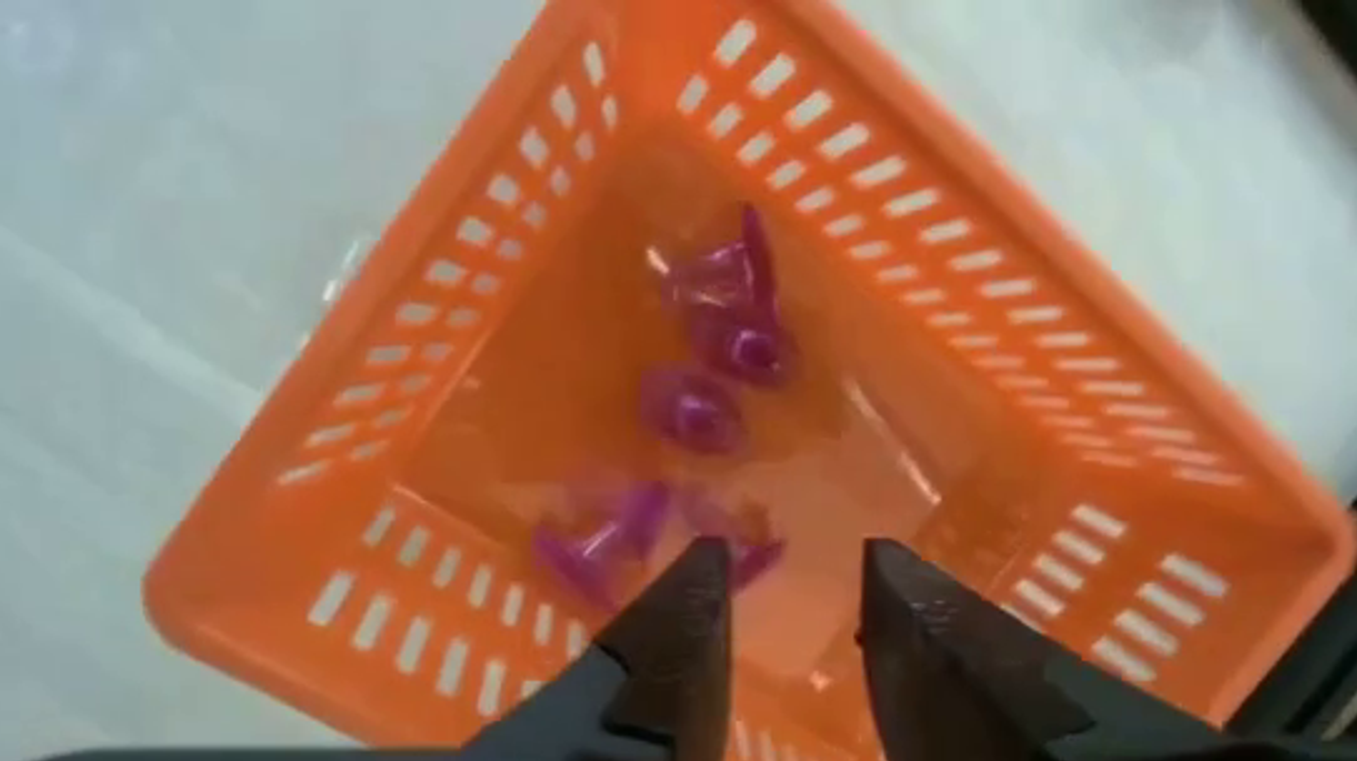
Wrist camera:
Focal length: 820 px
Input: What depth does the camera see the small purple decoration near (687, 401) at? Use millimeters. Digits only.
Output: 162
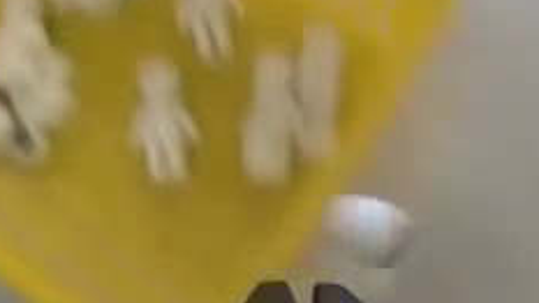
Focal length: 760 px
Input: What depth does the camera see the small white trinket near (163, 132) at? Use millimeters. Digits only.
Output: 214
